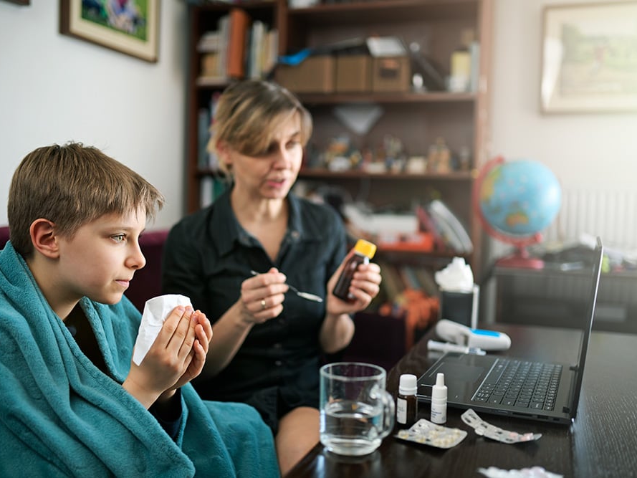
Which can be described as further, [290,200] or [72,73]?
[72,73]

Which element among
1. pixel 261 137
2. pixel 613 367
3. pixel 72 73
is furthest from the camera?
pixel 72 73

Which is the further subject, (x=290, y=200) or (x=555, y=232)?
(x=555, y=232)

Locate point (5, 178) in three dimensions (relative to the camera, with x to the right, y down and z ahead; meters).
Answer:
(-1.05, -0.20, 2.09)

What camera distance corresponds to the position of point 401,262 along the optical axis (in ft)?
10.2

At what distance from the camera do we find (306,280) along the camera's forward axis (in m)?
1.61

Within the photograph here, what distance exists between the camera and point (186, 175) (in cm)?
332

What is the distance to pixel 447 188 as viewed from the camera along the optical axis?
3157mm

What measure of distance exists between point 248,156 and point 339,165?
5.07 ft

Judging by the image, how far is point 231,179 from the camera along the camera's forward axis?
1732 mm

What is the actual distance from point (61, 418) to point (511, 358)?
87 centimetres

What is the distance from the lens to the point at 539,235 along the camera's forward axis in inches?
106

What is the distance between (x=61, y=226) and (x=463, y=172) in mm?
2185

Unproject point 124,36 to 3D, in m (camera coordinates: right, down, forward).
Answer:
(-0.83, -0.87, 2.69)

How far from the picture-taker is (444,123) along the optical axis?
314 centimetres

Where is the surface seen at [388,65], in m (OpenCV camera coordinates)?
(0.32, -0.79, 2.88)

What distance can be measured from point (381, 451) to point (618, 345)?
87 cm

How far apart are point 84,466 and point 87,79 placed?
203cm

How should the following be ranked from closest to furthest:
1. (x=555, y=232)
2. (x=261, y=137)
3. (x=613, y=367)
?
(x=613, y=367) < (x=261, y=137) < (x=555, y=232)

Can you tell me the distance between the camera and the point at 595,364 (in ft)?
4.22

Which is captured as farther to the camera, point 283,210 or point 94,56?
point 94,56

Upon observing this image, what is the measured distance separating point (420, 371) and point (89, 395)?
61 centimetres

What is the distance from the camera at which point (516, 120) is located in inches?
120
